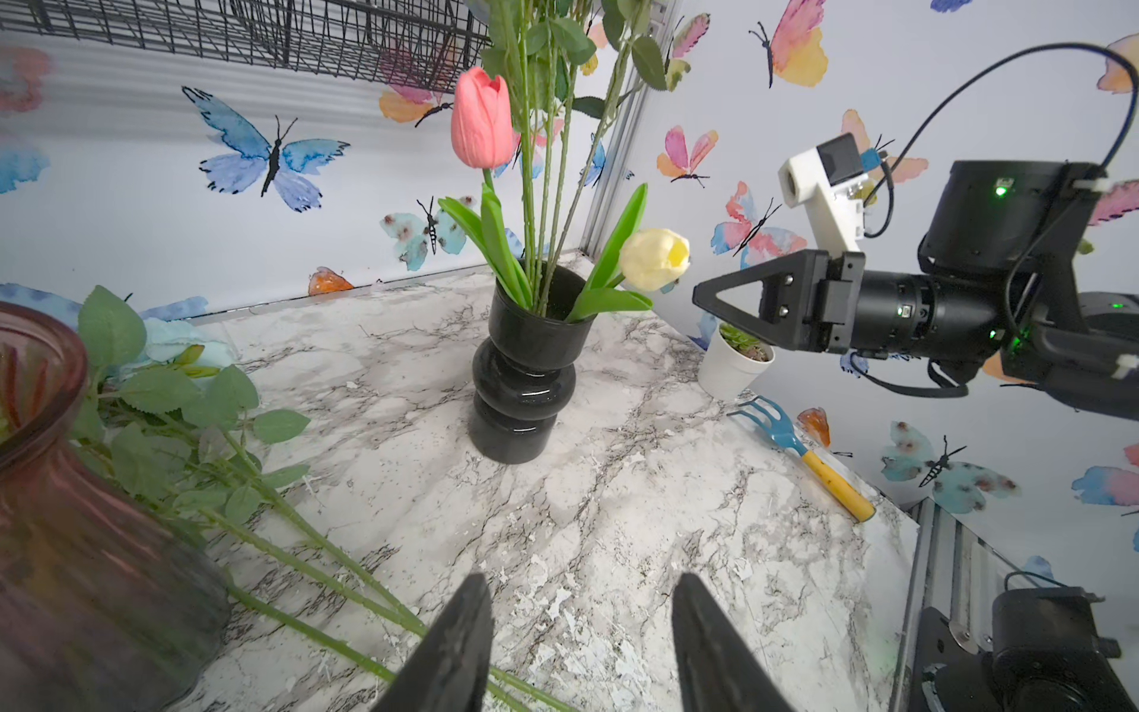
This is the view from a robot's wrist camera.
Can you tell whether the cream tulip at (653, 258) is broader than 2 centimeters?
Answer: Yes
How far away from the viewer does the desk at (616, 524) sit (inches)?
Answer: 16.3 inches
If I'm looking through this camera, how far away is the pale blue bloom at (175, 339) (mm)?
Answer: 344 millimeters
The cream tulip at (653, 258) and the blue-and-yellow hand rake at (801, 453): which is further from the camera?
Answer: The blue-and-yellow hand rake
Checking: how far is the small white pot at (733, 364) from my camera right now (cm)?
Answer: 57.7 centimeters
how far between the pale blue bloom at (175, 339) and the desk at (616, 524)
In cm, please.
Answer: 43.2 centimeters
